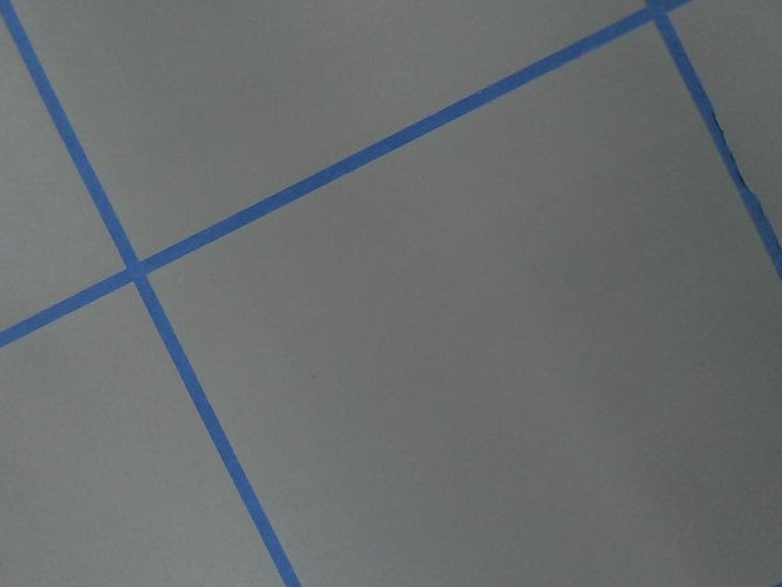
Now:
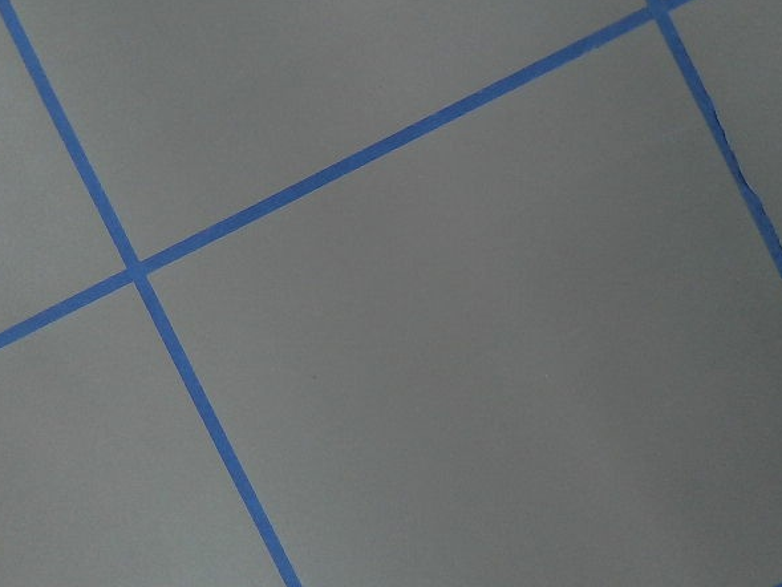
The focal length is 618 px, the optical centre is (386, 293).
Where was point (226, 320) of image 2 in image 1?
[226, 320]
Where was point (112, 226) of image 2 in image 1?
[112, 226]
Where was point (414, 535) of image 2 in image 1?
[414, 535]
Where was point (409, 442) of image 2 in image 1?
[409, 442]
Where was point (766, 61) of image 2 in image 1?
[765, 63]
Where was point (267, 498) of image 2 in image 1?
[266, 498]
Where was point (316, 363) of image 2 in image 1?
[316, 363]
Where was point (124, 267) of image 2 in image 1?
[124, 267]
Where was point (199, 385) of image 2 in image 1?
[199, 385]
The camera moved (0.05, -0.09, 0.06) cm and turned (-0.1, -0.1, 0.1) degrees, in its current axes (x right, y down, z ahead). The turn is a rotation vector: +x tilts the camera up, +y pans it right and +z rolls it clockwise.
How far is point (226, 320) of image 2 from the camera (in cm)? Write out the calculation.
In image 1: (226, 320)
Lens distortion: small
Without the rotation = (226, 320) rotated by (0.1, 0.1, -0.1) degrees = (227, 319)
Disparity in x = 227 - 226 = 1 px, too small to triangulate
Depth: about 43.0 cm
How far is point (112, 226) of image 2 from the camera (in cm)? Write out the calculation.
In image 1: (112, 226)
Lens distortion: small
Without the rotation = (112, 226) rotated by (0.1, 0.1, -0.1) degrees = (113, 225)
Disparity in x = 113 - 112 = 1 px, too small to triangulate
Depth: about 43.0 cm
